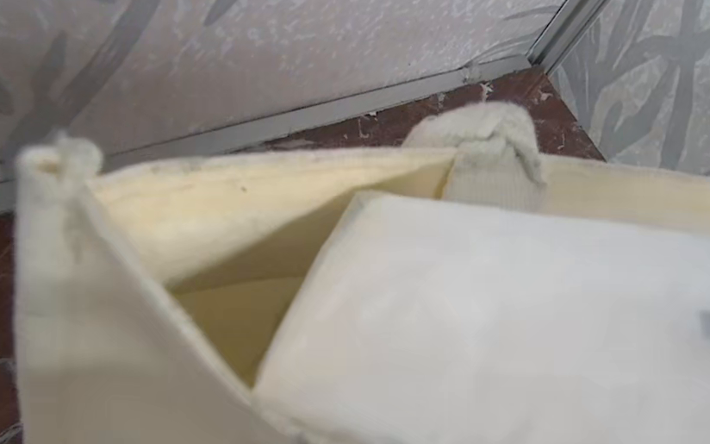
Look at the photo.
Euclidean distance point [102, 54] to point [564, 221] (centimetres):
37.0
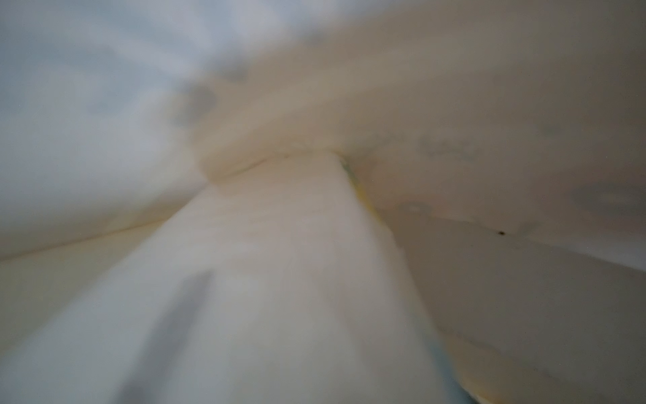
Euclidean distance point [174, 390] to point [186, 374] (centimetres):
0.4
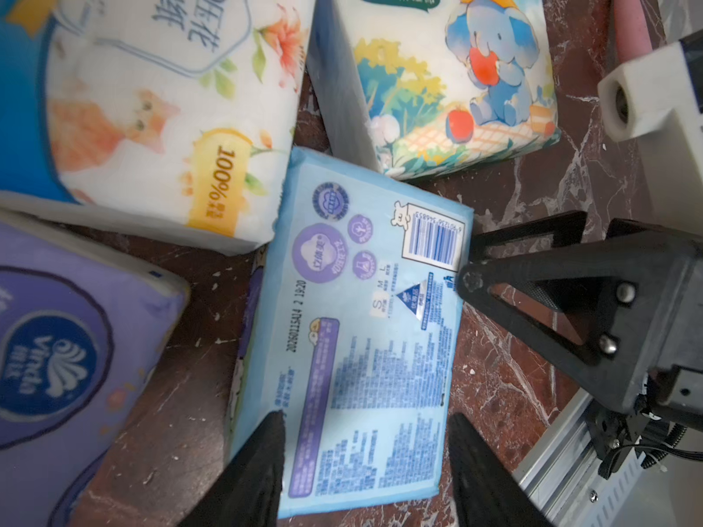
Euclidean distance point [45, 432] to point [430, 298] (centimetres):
13.6
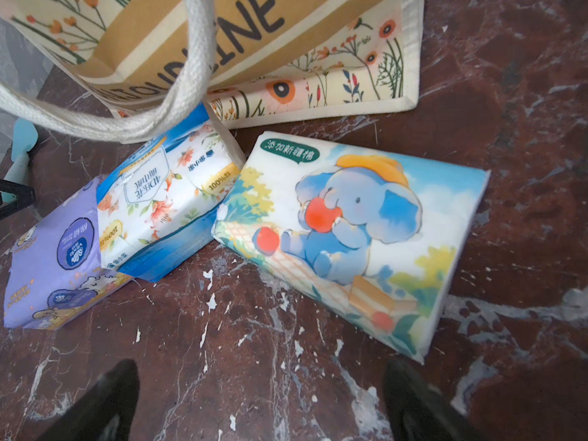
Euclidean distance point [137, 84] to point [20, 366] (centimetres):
33.3
